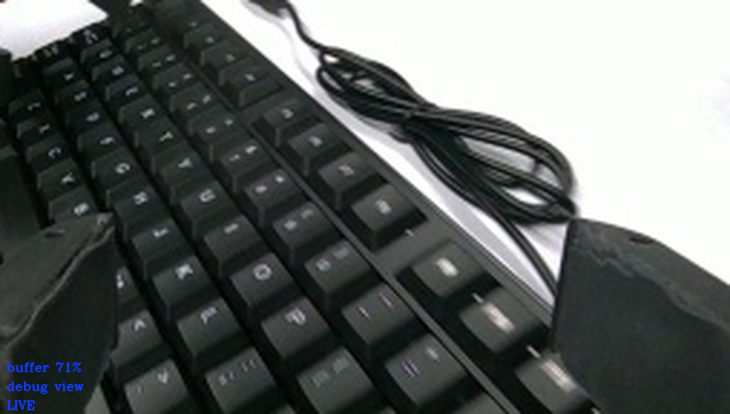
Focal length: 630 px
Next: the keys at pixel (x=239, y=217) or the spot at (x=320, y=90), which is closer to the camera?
The keys at pixel (x=239, y=217).
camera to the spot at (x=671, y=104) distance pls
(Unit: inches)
9.4in.
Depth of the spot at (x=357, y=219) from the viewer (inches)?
7.2in.
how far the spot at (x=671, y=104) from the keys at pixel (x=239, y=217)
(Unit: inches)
6.2in.
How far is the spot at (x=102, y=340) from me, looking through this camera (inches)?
3.1in.
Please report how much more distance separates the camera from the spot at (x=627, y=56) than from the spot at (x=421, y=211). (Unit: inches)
3.0in.
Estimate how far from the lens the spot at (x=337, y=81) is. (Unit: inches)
9.9in.
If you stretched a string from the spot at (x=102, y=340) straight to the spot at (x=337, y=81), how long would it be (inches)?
7.4in.
